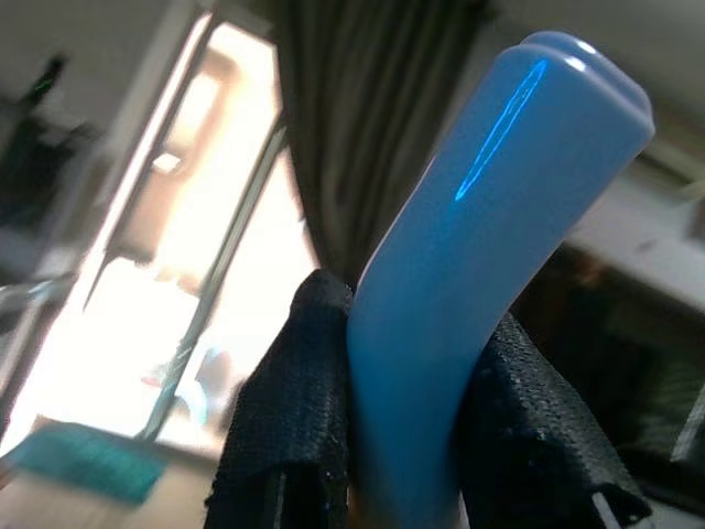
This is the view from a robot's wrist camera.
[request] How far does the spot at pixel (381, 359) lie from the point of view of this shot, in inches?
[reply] 2.6 inches.
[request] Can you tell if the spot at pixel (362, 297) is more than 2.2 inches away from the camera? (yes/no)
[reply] yes
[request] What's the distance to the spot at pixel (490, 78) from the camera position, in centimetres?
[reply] Approximately 6.7 centimetres.
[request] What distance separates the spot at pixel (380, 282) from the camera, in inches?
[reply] 2.7 inches.
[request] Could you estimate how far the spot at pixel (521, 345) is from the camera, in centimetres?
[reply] It's 6.8 centimetres away.
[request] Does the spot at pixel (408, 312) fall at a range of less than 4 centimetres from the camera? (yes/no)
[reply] no
